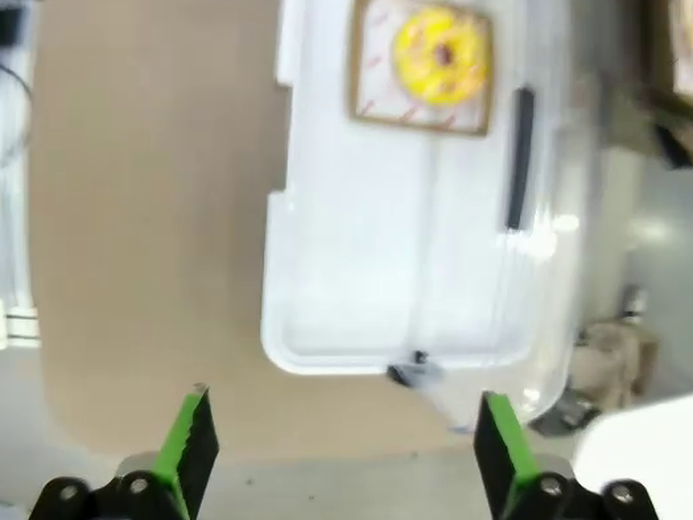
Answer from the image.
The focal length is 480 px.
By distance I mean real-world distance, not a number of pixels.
Tell me how far it is between pixel 539,19 and pixel 17,120. No need to be exact. Use a full sentence. -> Pixel 17,120 lies at a distance from pixel 539,19 of about 64 cm.
In three-dimensional space, how far apart are pixel 338,78 and pixel 310,399? No need to be exact. Tell me briefly. -> The distance separating pixel 338,78 and pixel 310,399 is roughly 33 cm.
the depth at pixel 500,83? No need to be exact. Use a full sentence. -> The estimated depth of pixel 500,83 from the camera is 46 cm.
90 cm — is pixel 370,244 closer than that to the camera? (Y/N) -> Y
Estimate depth: pixel 539,19. No need to be exact. Use a full sentence. -> From where the picture was taken, pixel 539,19 is about 45 cm away.
